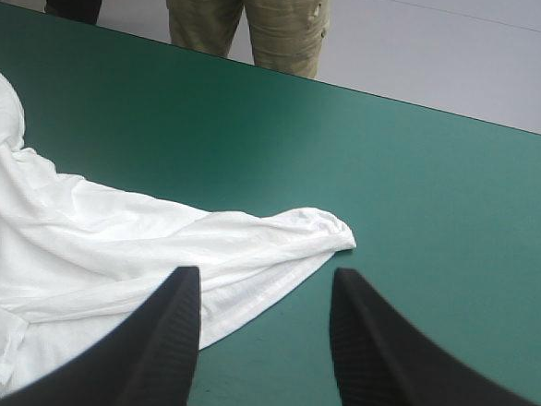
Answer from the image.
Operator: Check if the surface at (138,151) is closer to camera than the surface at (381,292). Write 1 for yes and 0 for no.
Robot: 0
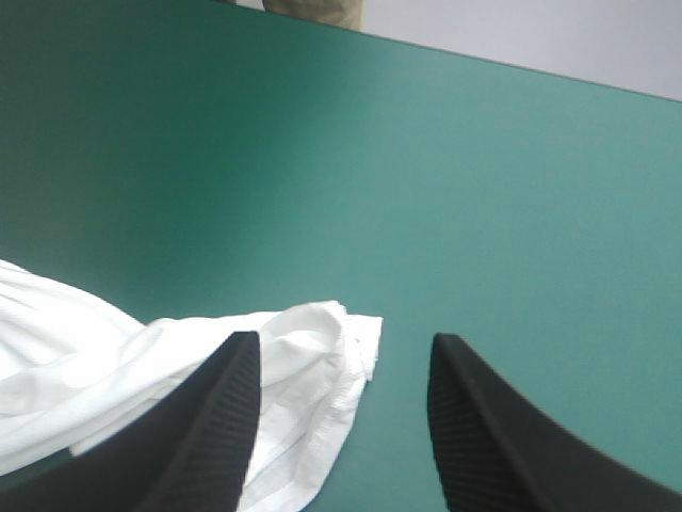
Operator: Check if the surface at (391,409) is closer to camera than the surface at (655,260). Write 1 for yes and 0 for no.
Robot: 1
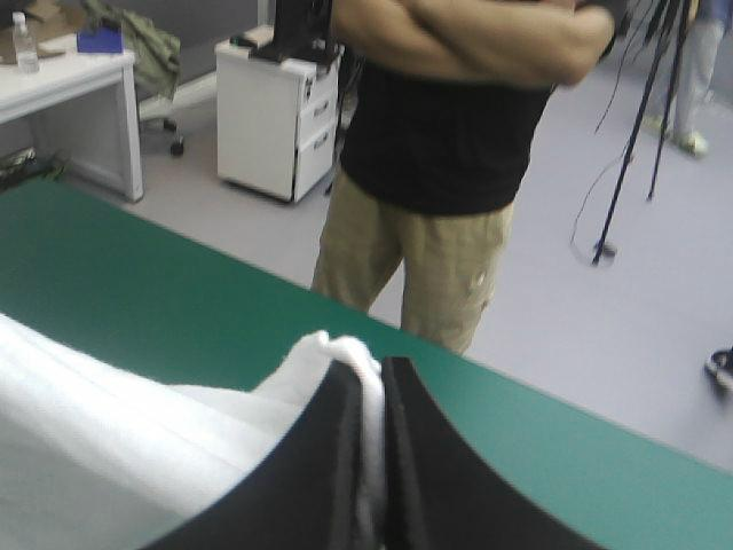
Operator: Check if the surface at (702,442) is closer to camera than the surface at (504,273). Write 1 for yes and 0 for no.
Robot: 1
